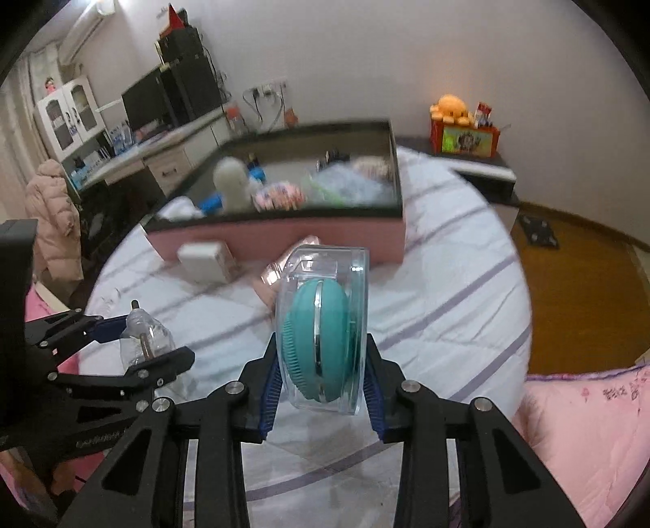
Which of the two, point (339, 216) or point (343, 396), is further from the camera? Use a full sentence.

Depth comparison of point (339, 216) and point (343, 396): the farther is point (339, 216).

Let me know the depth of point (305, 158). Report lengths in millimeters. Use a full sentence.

Relative to the camera, point (305, 158) sits at a depth of 362 mm.

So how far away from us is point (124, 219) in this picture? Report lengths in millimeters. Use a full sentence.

Measured from the camera, point (124, 219) is 1452 mm away.

